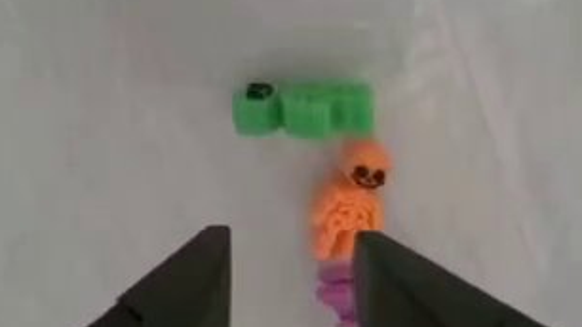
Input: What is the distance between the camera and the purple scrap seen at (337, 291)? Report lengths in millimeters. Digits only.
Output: 177
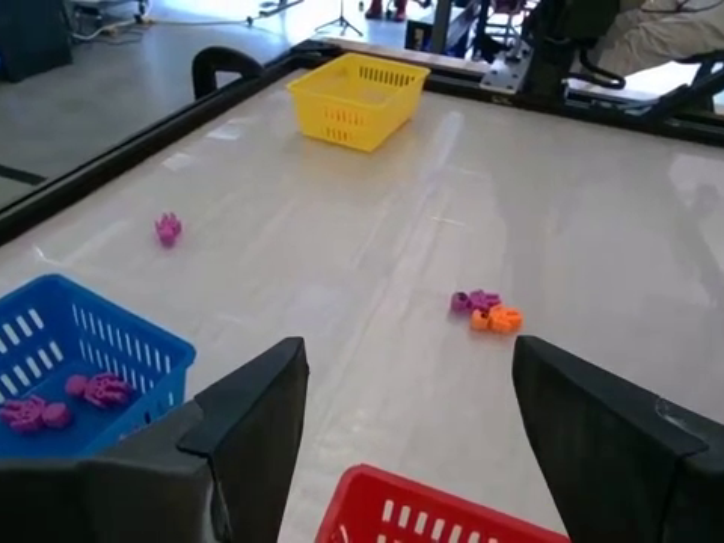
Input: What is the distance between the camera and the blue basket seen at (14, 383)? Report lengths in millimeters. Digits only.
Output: 278
